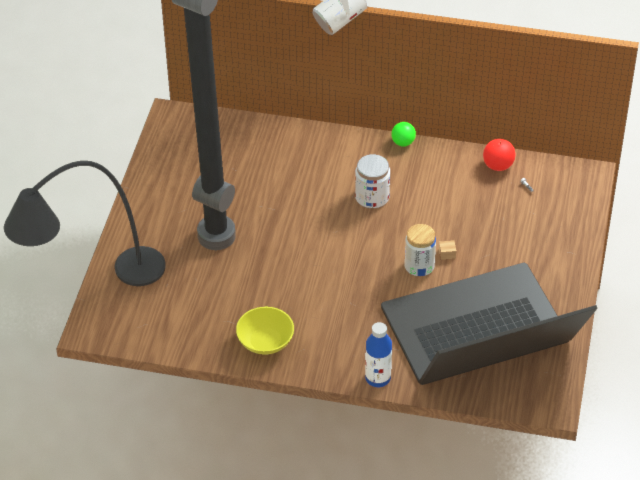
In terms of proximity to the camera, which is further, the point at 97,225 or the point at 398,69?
the point at 97,225

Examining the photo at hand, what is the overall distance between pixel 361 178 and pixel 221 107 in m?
0.472

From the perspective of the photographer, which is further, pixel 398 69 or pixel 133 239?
pixel 398 69

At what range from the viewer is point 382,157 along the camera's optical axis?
4184 mm

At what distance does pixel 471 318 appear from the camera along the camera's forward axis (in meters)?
3.983

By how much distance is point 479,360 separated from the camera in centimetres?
384.1

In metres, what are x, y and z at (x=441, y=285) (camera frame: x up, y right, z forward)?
(-0.099, 0.265, 4.050)

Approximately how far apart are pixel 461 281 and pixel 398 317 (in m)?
0.174

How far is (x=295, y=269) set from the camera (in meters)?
4.099

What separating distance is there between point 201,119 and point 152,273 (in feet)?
1.336

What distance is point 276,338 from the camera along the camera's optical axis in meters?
3.961

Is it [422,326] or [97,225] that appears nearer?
[422,326]

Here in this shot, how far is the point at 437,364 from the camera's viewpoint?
147.66 inches

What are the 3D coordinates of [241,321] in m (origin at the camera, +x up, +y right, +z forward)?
(-0.174, -0.167, 3.954)

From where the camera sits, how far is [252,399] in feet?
15.171

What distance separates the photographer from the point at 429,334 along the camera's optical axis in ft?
12.972

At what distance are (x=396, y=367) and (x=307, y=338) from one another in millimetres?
204

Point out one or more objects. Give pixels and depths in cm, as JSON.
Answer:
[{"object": "laptop", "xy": [477, 318], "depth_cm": 398.4}, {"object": "jar", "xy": [372, 181], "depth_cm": 415.6}]
